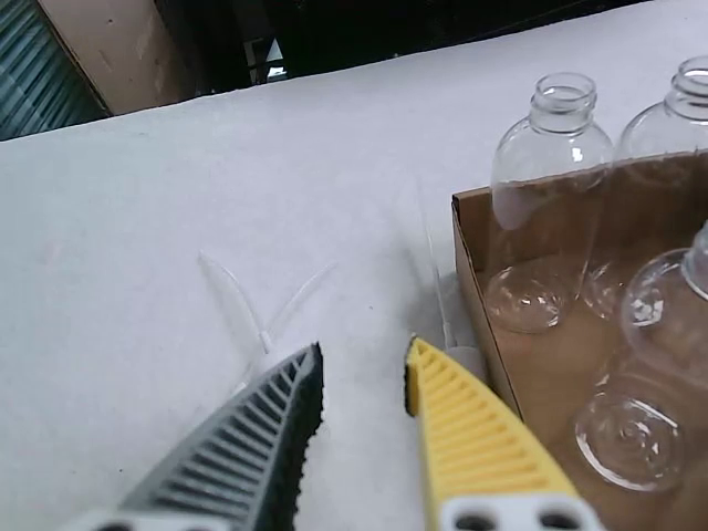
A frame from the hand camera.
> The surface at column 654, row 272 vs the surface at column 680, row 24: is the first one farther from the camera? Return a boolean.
false
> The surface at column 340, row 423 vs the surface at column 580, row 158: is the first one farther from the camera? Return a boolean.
true
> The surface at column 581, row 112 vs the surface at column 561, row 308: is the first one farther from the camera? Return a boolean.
false
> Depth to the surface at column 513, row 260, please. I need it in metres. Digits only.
0.223
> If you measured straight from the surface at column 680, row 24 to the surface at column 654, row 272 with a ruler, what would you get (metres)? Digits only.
0.347
